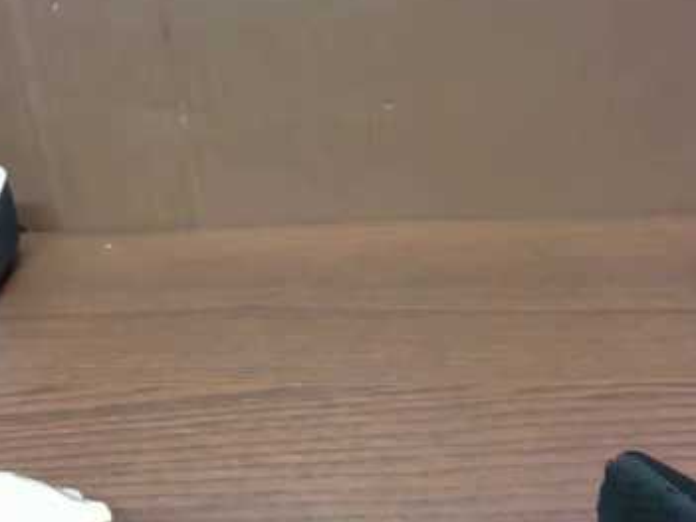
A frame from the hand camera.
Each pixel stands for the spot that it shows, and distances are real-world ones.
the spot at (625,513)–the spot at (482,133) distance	53 centimetres
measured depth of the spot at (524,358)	43 centimetres
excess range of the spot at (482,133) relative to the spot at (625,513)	50 centimetres
